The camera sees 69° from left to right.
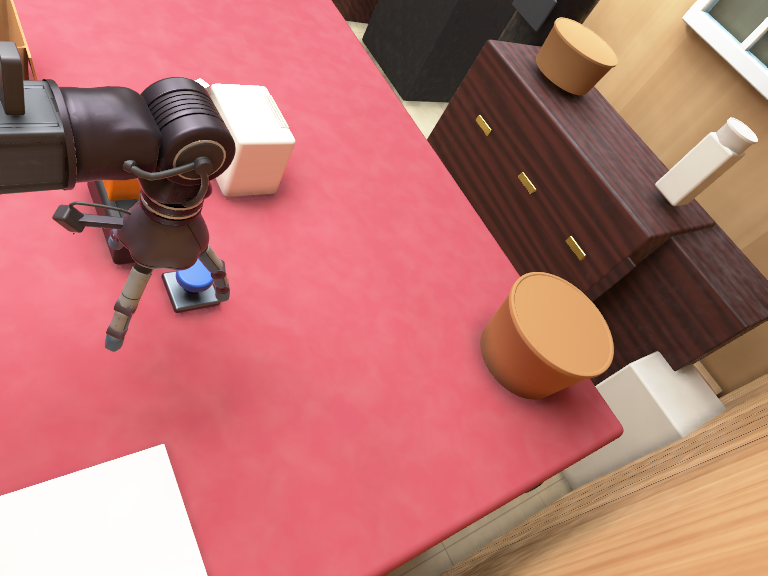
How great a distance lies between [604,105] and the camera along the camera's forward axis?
2.140m

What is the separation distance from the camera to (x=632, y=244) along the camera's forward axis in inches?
68.25

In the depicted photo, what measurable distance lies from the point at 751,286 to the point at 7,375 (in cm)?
200.6

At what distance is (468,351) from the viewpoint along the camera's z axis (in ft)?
3.221

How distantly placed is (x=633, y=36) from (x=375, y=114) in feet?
6.803

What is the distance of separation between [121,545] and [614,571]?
0.520 m

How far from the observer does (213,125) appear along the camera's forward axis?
46.9cm

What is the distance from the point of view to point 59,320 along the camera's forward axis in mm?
715

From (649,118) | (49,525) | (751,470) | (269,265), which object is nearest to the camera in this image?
(49,525)

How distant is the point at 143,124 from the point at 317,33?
1.082 meters

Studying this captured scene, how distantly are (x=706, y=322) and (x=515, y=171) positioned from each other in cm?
80.6

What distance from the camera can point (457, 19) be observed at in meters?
2.814

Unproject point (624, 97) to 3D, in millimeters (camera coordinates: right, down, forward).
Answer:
(1214, -961, 2821)

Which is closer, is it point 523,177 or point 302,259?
point 302,259

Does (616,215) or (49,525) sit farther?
(616,215)

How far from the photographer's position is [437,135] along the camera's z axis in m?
2.333

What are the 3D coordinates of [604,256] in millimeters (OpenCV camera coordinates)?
(716, -102, 1816)

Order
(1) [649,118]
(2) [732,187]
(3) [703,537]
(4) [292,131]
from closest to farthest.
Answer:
(3) [703,537] < (4) [292,131] < (2) [732,187] < (1) [649,118]

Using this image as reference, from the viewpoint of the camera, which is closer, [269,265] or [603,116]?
[269,265]

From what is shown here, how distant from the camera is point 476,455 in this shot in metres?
0.861

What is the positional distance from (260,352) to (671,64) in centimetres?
262.6

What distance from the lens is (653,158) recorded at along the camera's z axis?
6.689 ft

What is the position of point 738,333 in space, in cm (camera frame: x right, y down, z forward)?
(106.3, 13.6, 167.6)
